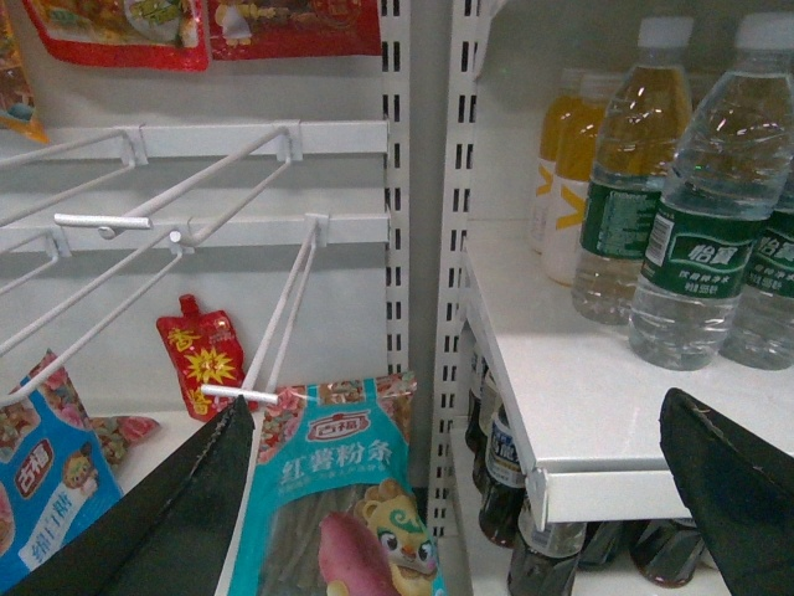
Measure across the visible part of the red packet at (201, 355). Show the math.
Real size: about 8.7 cm
Endpoints: (174, 365), (239, 342)
Apparent size = sqrt((239 - 174)^2 + (365 - 342)^2) = 69 px
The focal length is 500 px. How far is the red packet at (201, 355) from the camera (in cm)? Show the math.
Depth = focal length * real size / apparent size = 500 * 8.7 / 69 = 63.0 cm
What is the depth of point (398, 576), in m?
0.431
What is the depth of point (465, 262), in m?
0.552
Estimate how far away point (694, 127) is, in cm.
30.1
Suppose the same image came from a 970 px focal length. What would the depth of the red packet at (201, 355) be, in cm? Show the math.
Depth = focal length * real size / apparent size = 970 * 8.7 / 69 = 122.3 cm
